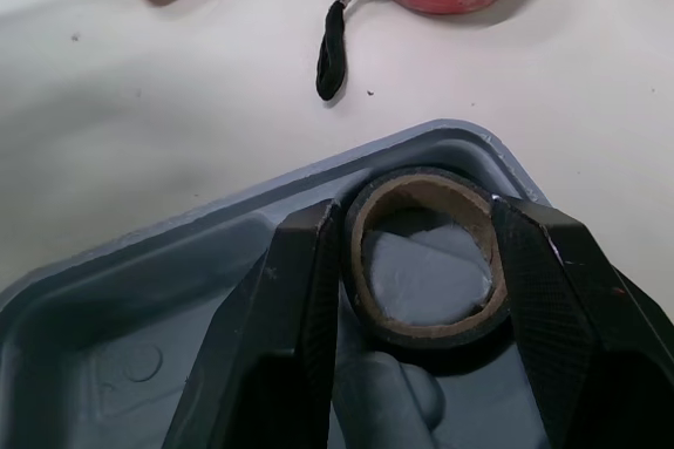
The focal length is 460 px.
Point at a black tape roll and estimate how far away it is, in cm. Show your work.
Location: (438, 190)
Edges: (405, 169), (436, 354)
Size in pixels = sqrt((436 - 405)^2 + (354 - 169)^2) = 188 px
True size: about 4.2 cm
Depth = focal length * true size / size in pixels = 460 * 4.2 / 188 = 10.3 cm
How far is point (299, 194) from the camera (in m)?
0.108
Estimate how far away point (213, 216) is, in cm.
10.3
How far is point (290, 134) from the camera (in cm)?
13.9
